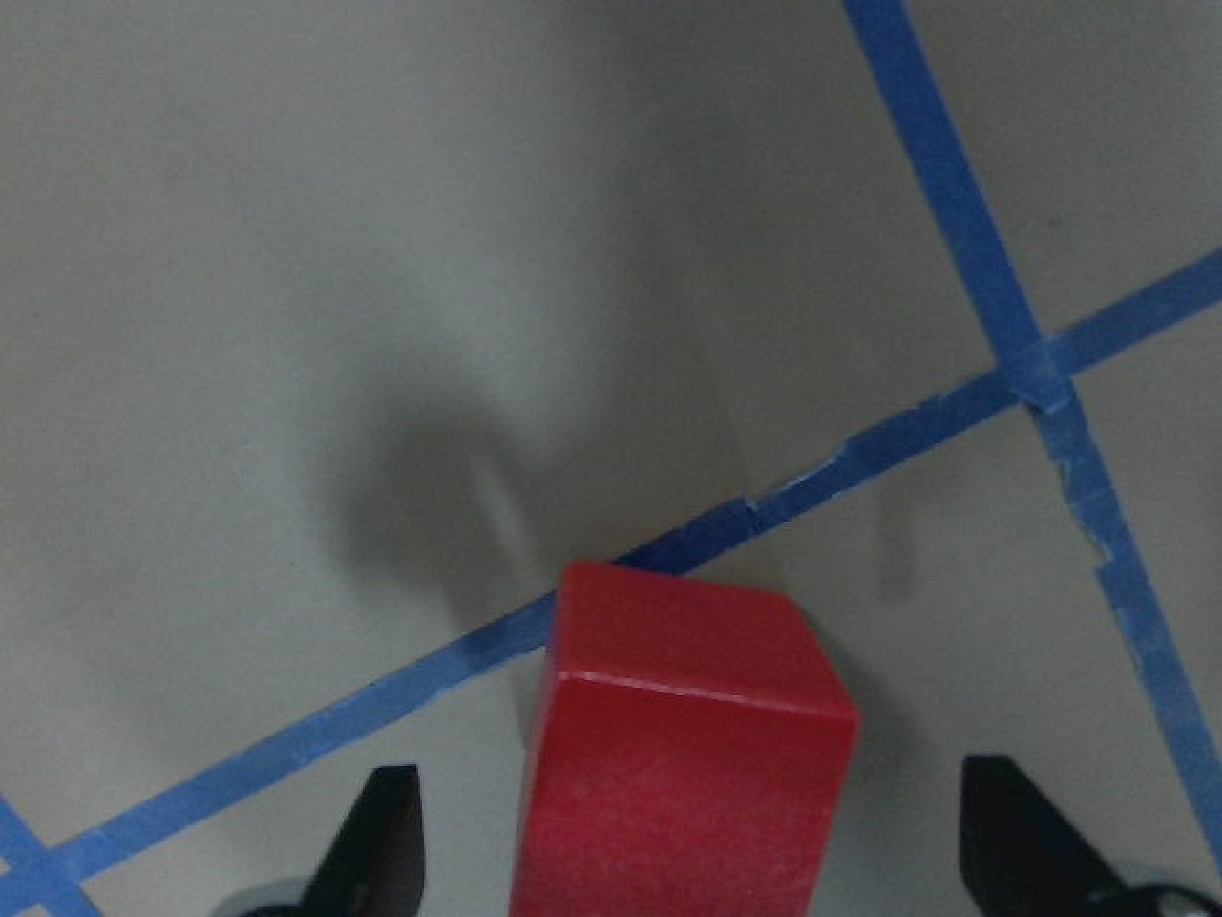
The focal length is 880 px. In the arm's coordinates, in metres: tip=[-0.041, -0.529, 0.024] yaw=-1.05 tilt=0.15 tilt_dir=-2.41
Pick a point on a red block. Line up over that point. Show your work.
Red block: pixel (697, 721)
Going straight down, the gripper lands at: (684, 778)
Offset right in the picture ≈ -0.001 m
Offset up in the picture ≈ 0.025 m
Picture right, in the arm's axes = (cos(yaw), sin(yaw)) = (cos(-1.05), sin(-1.05)) = (0.498, -0.867)
Picture up, in the arm's axes = (-sin(yaw), cos(yaw)) = (0.867, 0.498)
Move = offset right × picture right + offset up × picture up = -0.001 × (0.498, -0.867) + 0.025 × (0.867, 0.498) = (0.021, 0.013) m
Target = tip + move = (-0.041, -0.529) + (0.021, 0.013) = (-0.020, -0.516) m
Distance to move = √(0.021² + 0.013²) = 0.025 m
Lined up to begin with (within 0.02 m)? 0.025 ≥ 0.02, so no
